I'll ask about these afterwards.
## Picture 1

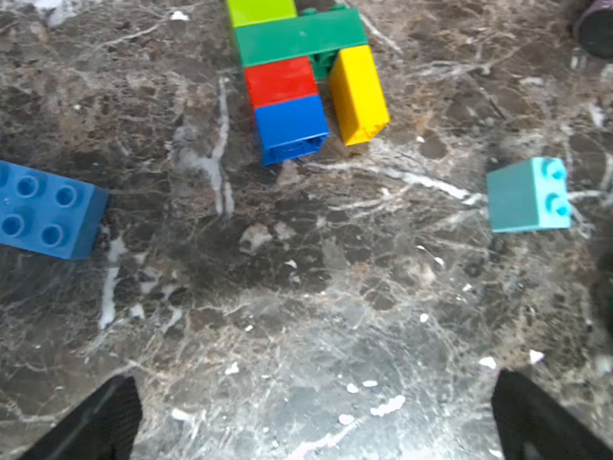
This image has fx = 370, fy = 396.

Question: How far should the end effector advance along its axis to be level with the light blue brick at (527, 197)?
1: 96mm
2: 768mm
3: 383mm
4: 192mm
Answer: 1

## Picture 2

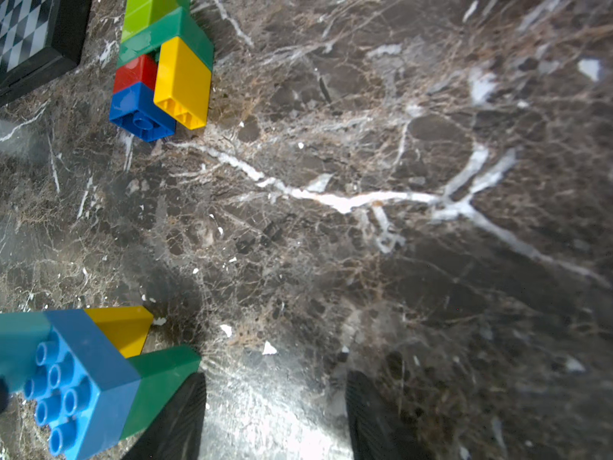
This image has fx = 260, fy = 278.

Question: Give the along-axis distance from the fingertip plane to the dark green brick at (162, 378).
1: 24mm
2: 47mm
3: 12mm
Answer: 1

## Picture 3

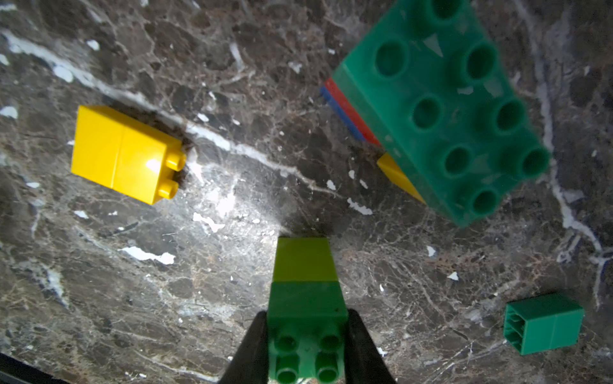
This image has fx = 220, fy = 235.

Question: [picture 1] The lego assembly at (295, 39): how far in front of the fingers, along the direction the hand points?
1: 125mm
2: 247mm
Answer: 1

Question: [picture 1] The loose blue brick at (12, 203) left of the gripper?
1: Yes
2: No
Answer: 1

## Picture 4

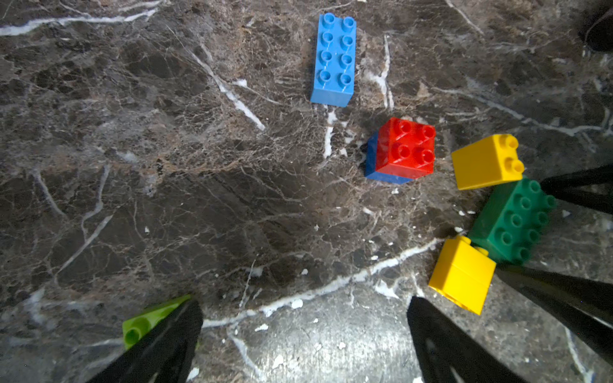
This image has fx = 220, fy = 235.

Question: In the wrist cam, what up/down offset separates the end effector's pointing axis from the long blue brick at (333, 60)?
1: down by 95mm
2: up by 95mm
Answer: 2

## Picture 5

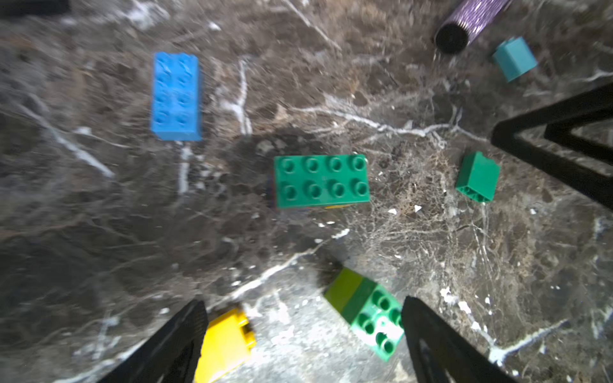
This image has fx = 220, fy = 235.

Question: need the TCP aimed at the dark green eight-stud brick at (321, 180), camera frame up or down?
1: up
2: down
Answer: 1

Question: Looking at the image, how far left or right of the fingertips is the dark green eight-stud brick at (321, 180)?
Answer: Right by 13mm

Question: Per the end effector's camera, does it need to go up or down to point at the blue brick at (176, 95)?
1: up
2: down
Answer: 1

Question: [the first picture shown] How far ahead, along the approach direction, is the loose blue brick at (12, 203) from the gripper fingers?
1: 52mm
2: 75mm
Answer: 2

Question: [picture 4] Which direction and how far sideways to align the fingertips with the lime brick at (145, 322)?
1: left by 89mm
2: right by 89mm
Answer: 1

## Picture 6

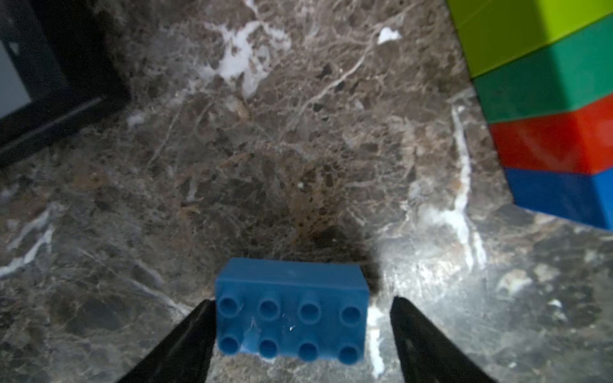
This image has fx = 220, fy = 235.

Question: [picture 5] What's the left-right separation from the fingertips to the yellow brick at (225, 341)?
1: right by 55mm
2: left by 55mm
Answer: 2

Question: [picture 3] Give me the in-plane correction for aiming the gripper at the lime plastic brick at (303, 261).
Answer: Left by 0mm and up by 9mm

